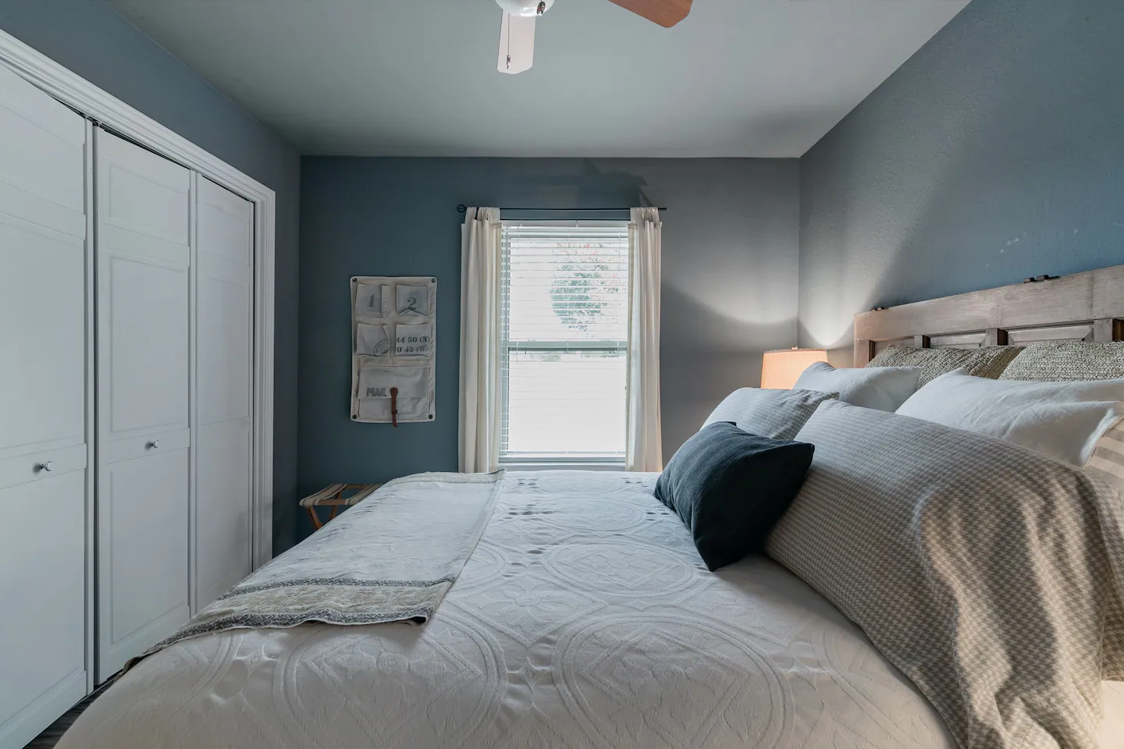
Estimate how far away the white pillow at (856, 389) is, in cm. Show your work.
Opposite edges: (794, 384), (915, 389)
Physical size ≈ 38.1 cm
Size in the image = sqrt((915 - 794)^2 + (389 - 384)^2) = 121 px
Focal length ≈ 550 px
Distance from the camera = focal length * physical size / size in the image = 550 * 38.1 / 121 = 173.2 cm
